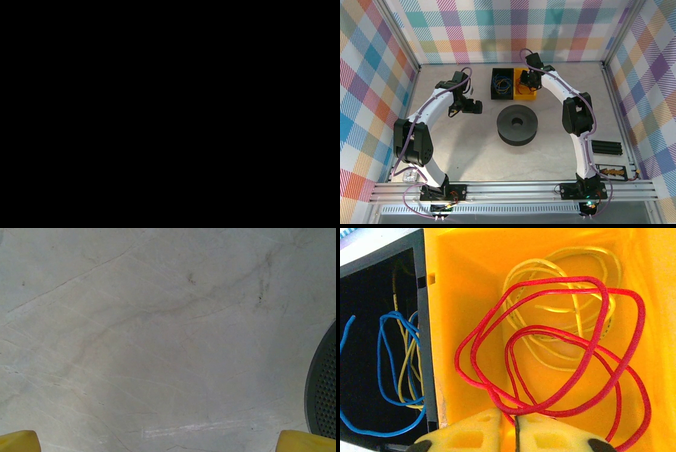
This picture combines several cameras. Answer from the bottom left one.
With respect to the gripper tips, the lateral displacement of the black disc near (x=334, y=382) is 15.2 centimeters right.
